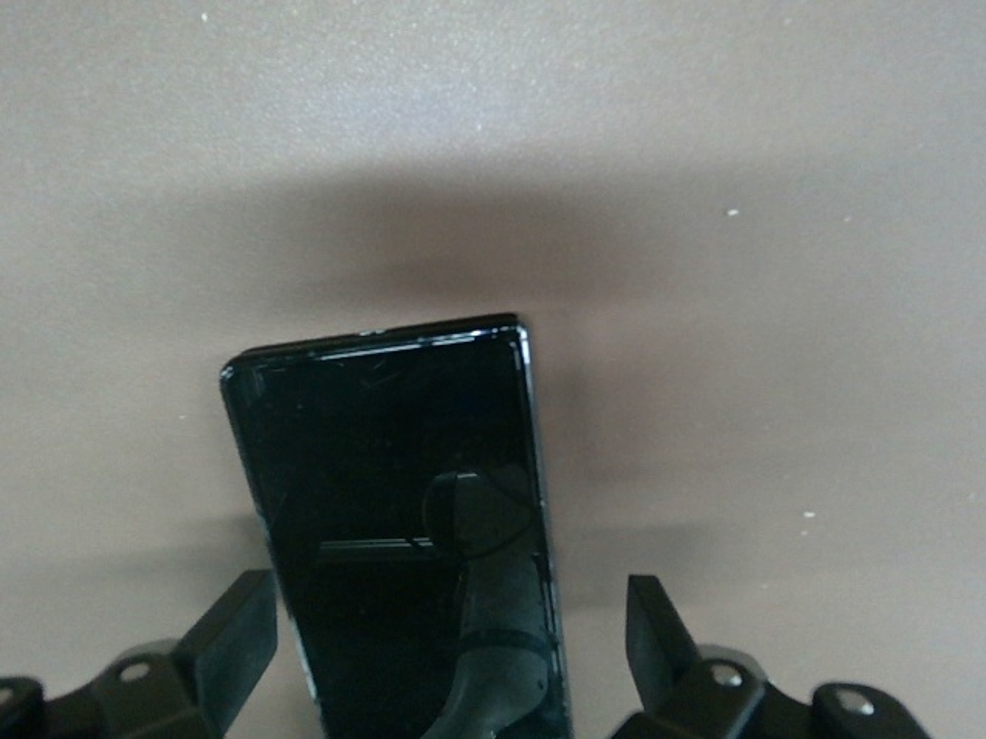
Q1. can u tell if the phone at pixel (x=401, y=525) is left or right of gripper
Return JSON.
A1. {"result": "left"}

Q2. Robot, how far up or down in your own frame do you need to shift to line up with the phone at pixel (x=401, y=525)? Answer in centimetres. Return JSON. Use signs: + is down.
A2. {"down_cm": -2.3}

